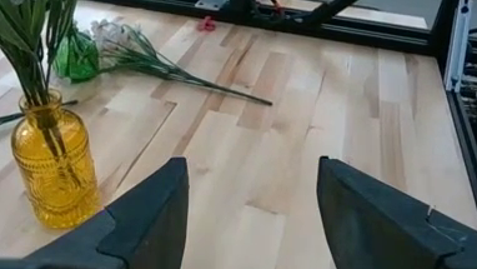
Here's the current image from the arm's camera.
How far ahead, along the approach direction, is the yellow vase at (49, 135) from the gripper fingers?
Something like 206mm.
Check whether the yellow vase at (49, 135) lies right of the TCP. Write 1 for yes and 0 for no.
0
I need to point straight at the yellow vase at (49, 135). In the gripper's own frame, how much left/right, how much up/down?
Move the gripper 150mm to the left and 82mm down.
